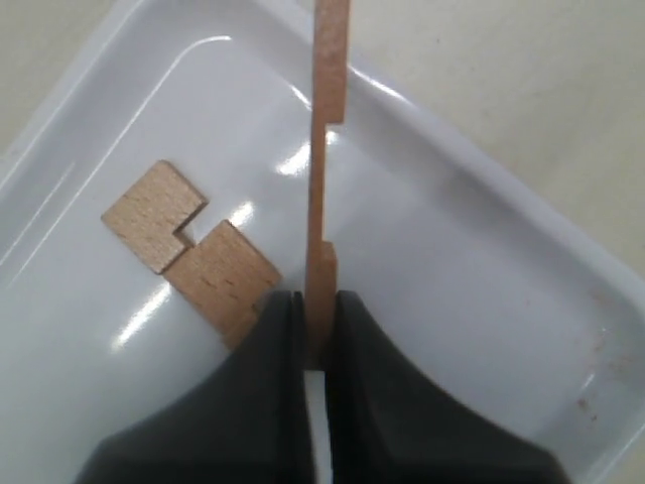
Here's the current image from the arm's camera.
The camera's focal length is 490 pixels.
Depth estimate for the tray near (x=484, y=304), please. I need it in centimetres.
15.2 cm

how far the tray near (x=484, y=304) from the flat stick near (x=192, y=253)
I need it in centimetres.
9.0 cm

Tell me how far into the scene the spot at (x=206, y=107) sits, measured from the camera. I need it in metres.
0.151 m

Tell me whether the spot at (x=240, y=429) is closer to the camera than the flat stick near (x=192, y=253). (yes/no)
yes

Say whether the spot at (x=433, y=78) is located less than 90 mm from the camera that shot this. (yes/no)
no

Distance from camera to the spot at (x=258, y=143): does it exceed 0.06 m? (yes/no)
yes

